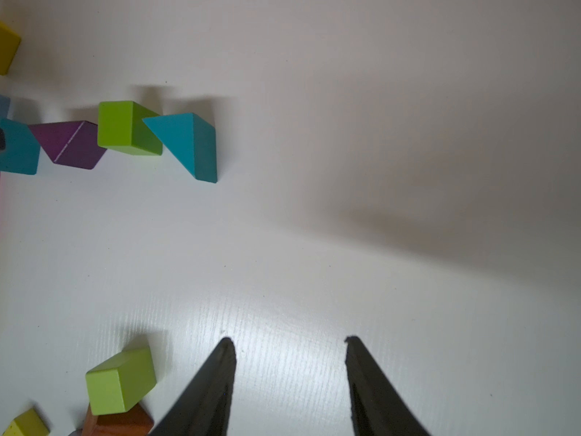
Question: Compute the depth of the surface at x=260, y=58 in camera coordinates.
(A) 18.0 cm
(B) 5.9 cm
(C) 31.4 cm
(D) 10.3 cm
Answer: A

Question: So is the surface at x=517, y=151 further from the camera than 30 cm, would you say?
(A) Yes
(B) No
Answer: B

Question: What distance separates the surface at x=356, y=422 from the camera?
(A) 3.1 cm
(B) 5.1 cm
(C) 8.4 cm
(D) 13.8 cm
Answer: C

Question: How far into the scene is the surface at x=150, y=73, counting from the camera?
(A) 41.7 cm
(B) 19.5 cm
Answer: B

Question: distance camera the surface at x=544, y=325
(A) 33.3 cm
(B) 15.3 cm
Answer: B

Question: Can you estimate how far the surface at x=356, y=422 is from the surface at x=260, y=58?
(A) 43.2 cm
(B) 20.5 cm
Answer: B

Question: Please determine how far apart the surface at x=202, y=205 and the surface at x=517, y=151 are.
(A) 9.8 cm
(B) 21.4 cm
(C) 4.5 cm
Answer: B

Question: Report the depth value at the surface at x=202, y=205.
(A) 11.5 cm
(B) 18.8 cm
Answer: B

